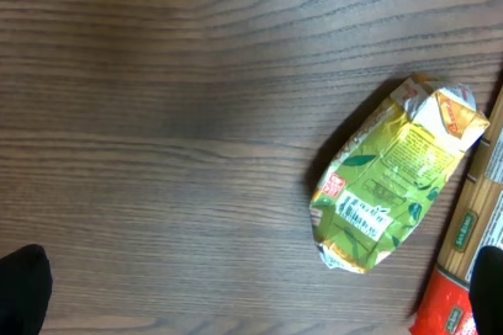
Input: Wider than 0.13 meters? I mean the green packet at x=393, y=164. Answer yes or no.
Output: no
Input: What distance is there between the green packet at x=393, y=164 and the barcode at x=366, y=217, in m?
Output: 0.044 meters
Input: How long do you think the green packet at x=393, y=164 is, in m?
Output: 0.136 meters.
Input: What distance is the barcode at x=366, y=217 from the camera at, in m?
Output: 0.266 meters from the camera.
